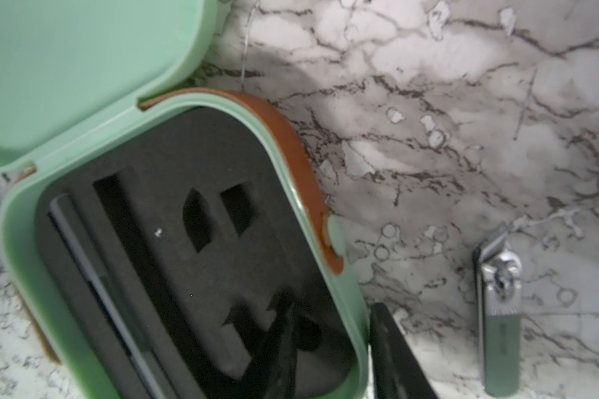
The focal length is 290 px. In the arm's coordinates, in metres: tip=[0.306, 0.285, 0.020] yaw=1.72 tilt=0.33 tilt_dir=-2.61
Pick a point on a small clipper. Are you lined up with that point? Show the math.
Small clipper: at (498, 310)
Going straight down, the gripper lands at: (337, 324)
Gap right in the image ≈ 0.049 m
Gap up in the image ≈ 0.009 m
Image right, in the arm's axes = (cos(yaw), sin(yaw)) = (cos(1.72), sin(1.72)) = (-0.149, 0.989)
Image up, in the arm's axes = (-sin(yaw), cos(yaw)) = (-0.989, -0.149)
Move = gap right · image right + gap up · image up = 0.049 · (-0.149, 0.989) + 0.009 · (-0.989, -0.149) = (-0.016, 0.047) m
Goal = tip + move = (0.306, 0.285) + (-0.016, 0.047) = (0.290, 0.332) m
Distance to move = √((-0.016)² + 0.047²) = 0.050 m
Lined up (within 0.02 m)? 0.050 ≥ 0.02, so no
